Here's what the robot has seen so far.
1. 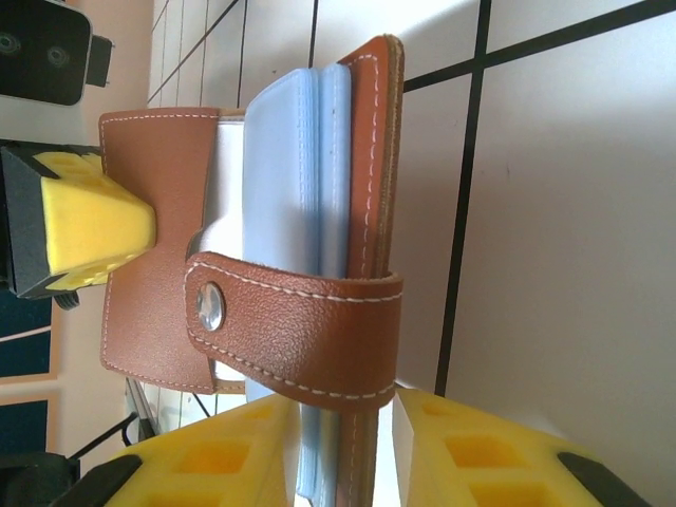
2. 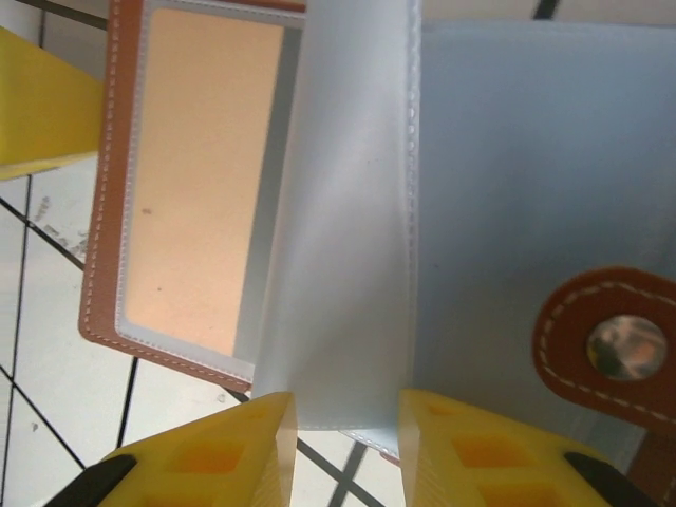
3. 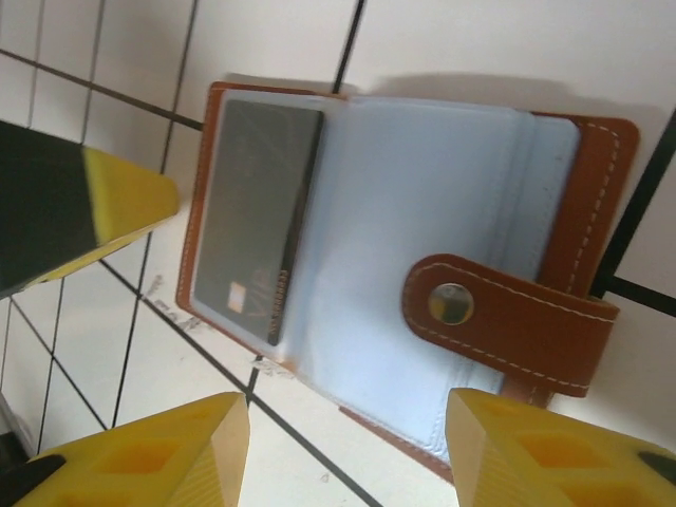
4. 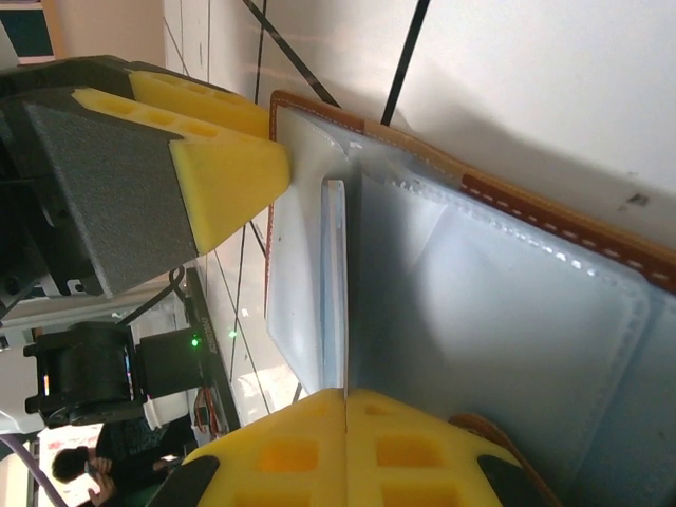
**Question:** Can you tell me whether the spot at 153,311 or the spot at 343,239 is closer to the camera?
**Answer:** spot at 343,239

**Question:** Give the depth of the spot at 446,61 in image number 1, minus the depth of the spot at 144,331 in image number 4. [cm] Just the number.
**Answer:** -31.4

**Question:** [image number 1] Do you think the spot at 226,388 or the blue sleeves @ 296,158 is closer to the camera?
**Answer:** blue sleeves @ 296,158

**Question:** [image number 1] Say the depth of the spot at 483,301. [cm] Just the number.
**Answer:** 11.1

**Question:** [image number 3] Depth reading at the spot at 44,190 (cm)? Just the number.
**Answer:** 13.9

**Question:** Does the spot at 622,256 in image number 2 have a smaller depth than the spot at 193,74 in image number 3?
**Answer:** yes

